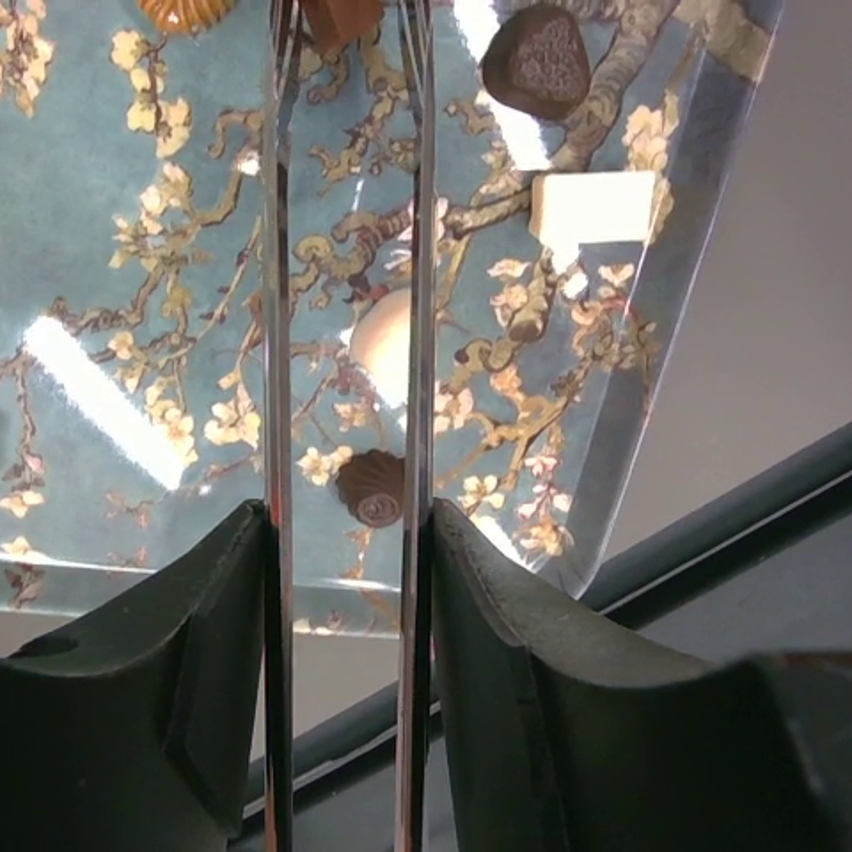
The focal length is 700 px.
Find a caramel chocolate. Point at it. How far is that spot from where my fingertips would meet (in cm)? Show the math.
Where the fingertips would meet: at (347, 516), depth ≈ 14.9 cm
Caramel chocolate: at (536, 63), depth ≈ 20.3 cm
Forward = object depth - fingertip depth = 20.3 - 14.9 = 5.4 cm
Right of the fingertips ≈ 5.6 cm
Down from the fingertips ≈ -12.7 cm
Straight-line distance = sqrt(forward^2 + right^2 + down^2) = sqrt(5.4^2 + 5.6^2 + (-12.7)^2) = 14.9 cm
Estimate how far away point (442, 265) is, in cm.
23.5
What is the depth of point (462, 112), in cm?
21.7
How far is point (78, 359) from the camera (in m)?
0.239
